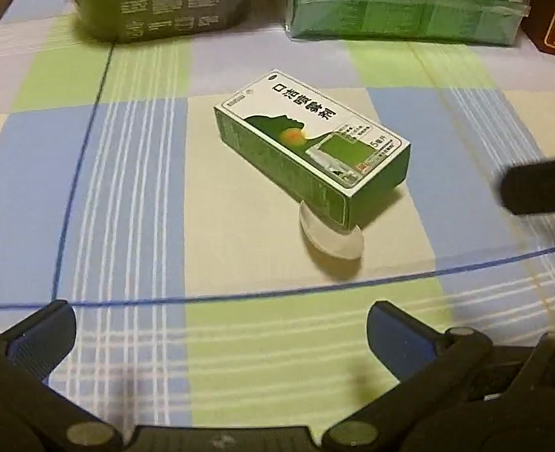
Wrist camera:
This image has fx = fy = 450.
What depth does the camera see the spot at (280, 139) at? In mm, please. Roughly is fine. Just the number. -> 255
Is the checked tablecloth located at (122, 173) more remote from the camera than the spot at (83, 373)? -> Yep.
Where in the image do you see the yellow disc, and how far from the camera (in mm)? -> No yellow disc visible.
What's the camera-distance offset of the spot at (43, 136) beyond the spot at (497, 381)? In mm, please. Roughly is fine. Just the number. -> 205
